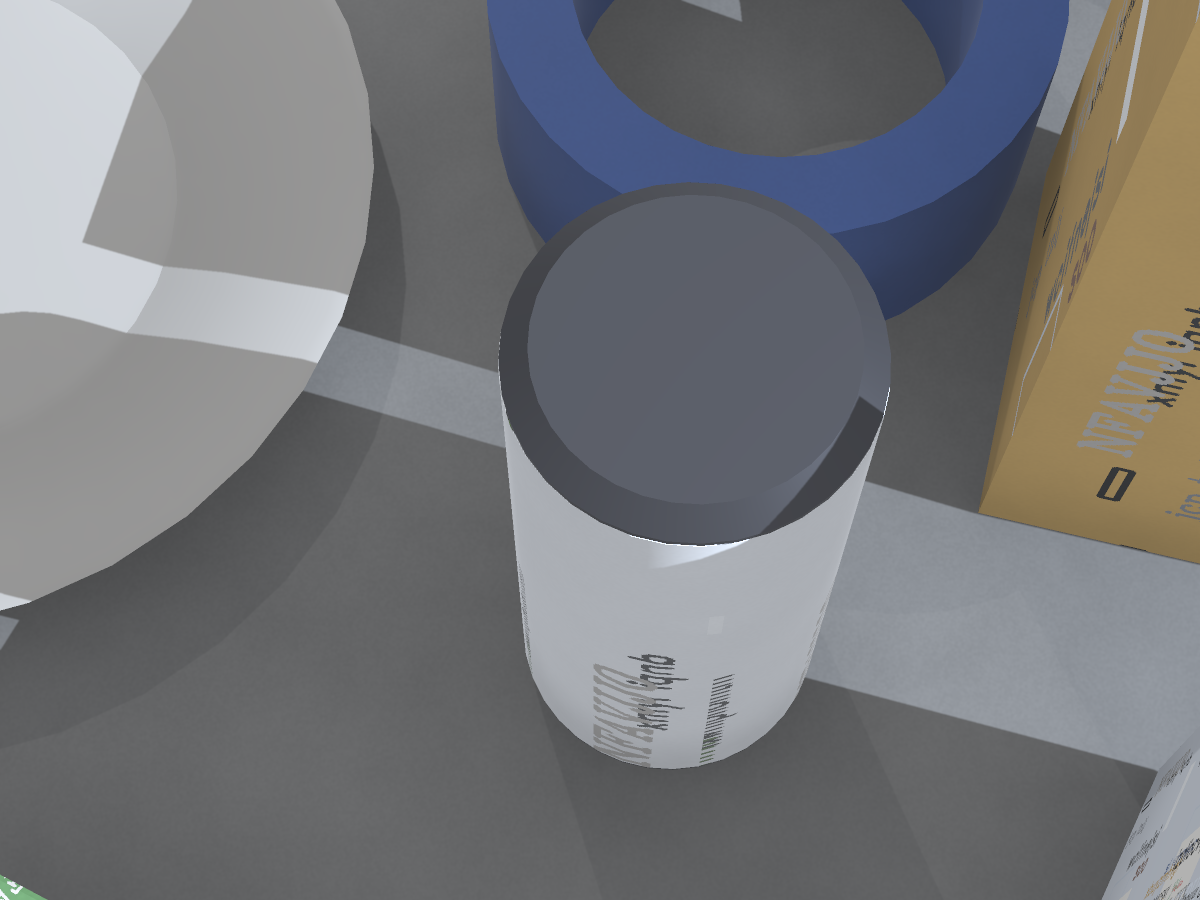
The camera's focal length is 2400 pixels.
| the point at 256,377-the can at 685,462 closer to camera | The can at 685,462. |
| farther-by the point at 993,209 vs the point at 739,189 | 0.13 meters. |
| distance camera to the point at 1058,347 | 0.38 meters. |
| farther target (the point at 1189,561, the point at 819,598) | The point at 1189,561. |
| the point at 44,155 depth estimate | 0.48 meters. |
